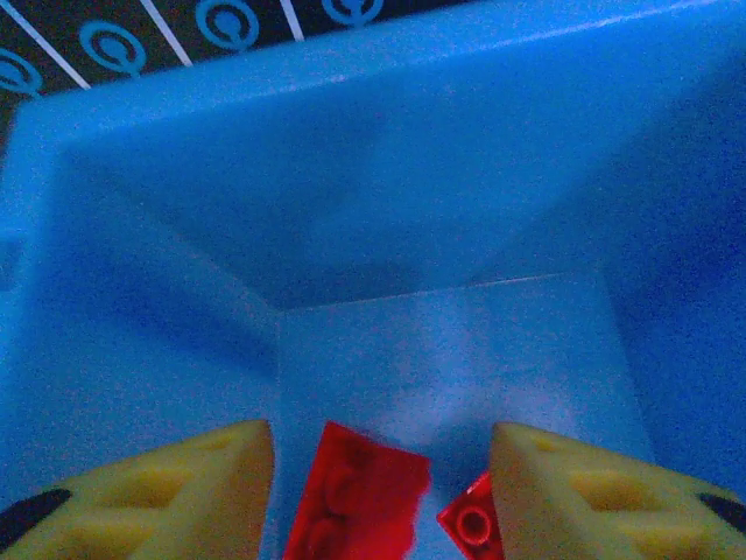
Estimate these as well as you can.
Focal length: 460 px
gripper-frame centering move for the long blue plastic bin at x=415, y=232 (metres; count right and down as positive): 0.010, -0.027
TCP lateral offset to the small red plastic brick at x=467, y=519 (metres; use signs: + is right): 0.026
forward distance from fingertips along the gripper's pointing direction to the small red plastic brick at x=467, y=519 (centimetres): 1.8
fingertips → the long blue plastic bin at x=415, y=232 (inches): 2.3
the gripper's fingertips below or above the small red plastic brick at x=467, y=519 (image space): above
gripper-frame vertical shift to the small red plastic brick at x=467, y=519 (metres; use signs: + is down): 0.049
